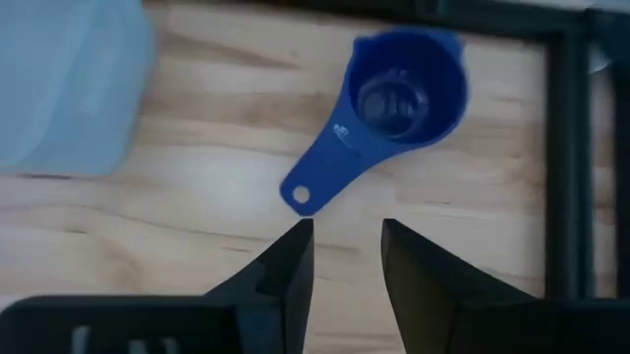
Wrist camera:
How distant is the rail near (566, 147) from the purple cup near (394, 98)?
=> 13.1cm
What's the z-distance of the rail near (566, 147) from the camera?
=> 22.9cm
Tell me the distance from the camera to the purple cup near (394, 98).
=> 22.3cm
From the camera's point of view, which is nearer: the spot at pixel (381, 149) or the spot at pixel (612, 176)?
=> The spot at pixel (381, 149)
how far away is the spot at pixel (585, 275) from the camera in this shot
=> 22.1cm
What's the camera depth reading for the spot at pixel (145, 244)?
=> 21.5cm
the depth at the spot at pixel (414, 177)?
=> 23.5cm
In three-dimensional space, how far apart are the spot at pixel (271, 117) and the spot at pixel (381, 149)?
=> 8.9cm
